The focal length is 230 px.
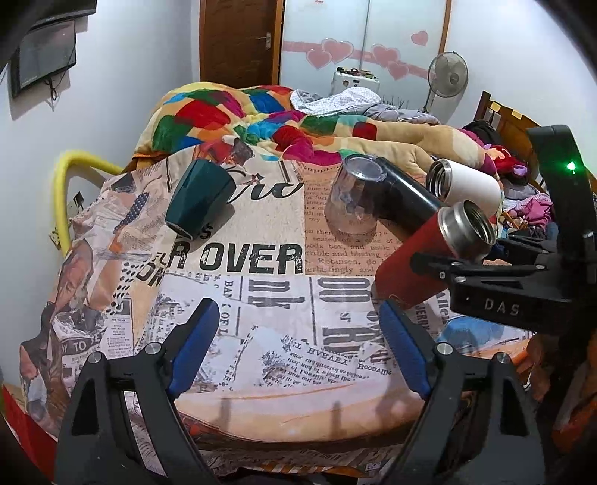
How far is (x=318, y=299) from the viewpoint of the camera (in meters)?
0.230

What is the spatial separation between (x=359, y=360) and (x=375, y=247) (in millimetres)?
143

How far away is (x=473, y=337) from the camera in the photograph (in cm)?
19.9

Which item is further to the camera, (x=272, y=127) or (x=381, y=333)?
(x=272, y=127)

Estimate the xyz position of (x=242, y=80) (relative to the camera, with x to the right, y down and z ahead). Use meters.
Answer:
(-0.652, -1.840, 2.106)

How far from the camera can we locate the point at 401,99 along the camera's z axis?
5.724ft

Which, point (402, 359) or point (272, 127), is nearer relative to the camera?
point (402, 359)

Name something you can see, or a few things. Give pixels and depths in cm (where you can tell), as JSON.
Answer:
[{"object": "dark green cup", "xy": [198, 202], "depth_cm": 24.7}, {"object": "newspaper-print cloth", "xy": [261, 317], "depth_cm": 21.5}, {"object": "yellow rail", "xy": [61, 191]}, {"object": "red cup", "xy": [407, 270], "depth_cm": 17.9}, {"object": "colourful blanket", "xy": [261, 119], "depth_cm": 76.8}, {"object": "clear cup", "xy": [355, 194]}]

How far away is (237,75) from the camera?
2054 millimetres

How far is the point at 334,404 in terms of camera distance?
162 millimetres

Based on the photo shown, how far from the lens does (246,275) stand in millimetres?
245

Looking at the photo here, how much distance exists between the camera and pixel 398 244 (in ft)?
0.934

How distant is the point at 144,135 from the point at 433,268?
86.5 cm

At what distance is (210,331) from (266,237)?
7.37 inches

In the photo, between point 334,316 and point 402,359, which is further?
point 334,316

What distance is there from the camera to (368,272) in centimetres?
25.5

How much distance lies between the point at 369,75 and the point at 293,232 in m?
1.864

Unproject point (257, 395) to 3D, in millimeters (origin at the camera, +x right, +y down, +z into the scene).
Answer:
(-36, 135, 165)
